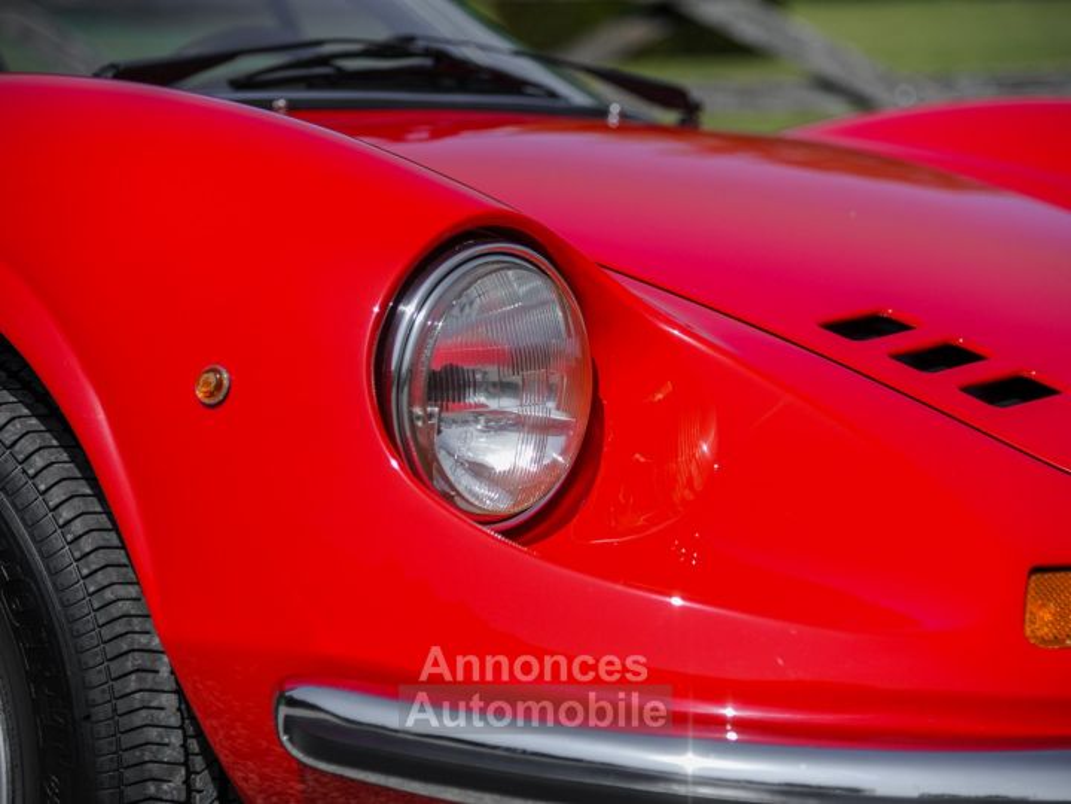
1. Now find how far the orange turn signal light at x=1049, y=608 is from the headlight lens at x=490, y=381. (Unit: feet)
Approx. 1.3 feet.
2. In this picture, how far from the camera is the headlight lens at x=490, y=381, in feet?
Approx. 4.4 feet.
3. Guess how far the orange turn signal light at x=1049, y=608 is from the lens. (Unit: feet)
Approx. 4.3 feet.
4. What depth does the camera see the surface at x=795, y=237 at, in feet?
Approx. 5.0 feet.
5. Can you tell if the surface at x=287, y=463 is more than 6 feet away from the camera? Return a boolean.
False
